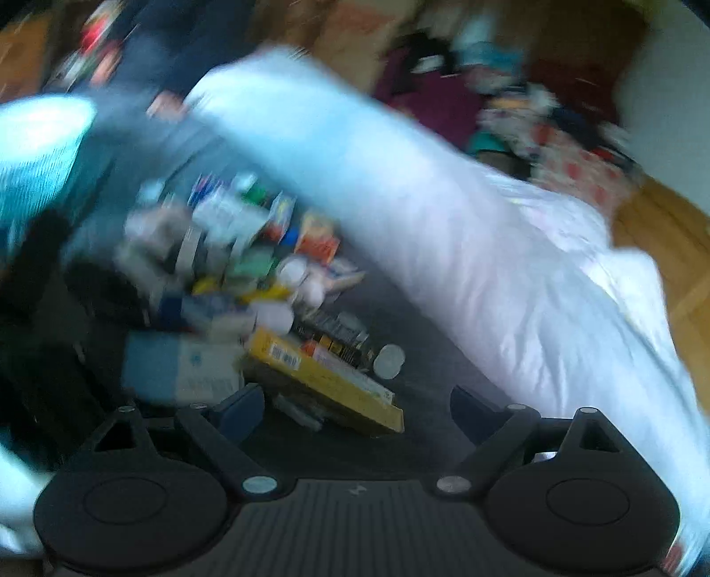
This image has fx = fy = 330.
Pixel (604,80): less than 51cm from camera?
no

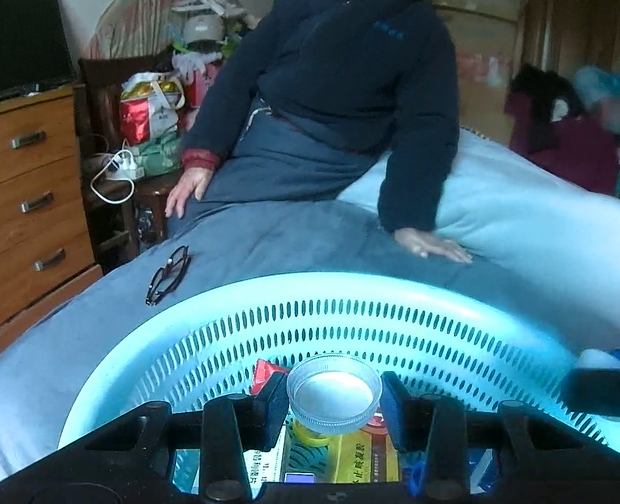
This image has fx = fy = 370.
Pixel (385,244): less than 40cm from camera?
no

